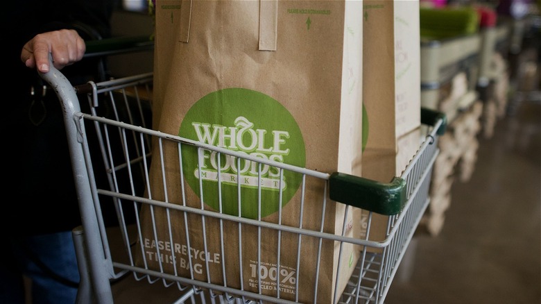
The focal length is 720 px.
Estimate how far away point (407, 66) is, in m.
1.217
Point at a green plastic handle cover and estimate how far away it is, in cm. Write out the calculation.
Position in the image: (368, 193)
Edge pixels: (329, 186), (407, 200)
Span in pixels = sqrt((407 - 329)**2 + (200 - 186)**2) = 79 px
Physical span ~ 10.5 cm
Depth = focal length * physical span / span in pixels = 720 * 10.5 / 79 = 95.7 cm
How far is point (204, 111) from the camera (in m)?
1.031
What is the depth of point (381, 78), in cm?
115.7
